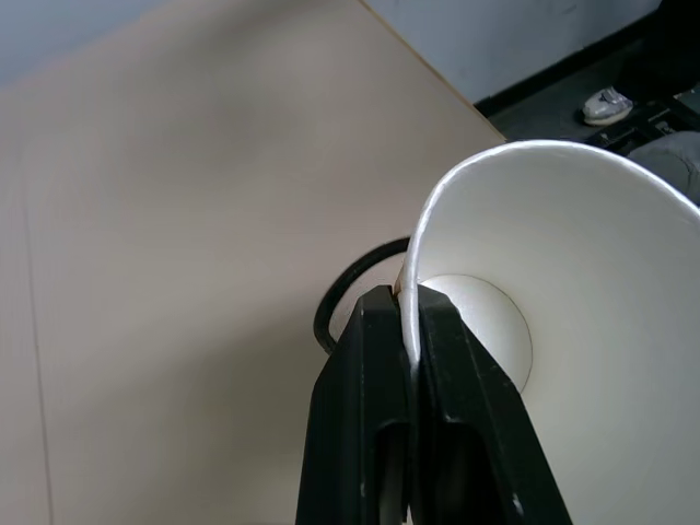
Depth reading at the spot at pixel x=22, y=287 (inches)? A rough figure will do.
15
Depth reading at the spot at pixel x=429, y=305 (inches)? A rough figure will do.
3
Depth reading at the spot at pixel x=37, y=235 (inches)? A rough figure will do.
16
Depth reading at the spot at pixel x=56, y=433 (inches)? A rough figure will do.
12
Depth reading at the spot at pixel x=601, y=127 (inches)? A rough figure will do.
44
The spot at pixel x=22, y=287 to the spot at pixel x=37, y=235, how far (inches)? A rough figure will do.
2
Estimate the distance that separates the spot at pixel x=432, y=363 and the spot at pixel x=601, y=127. Use inches. A rough figure will do.
50
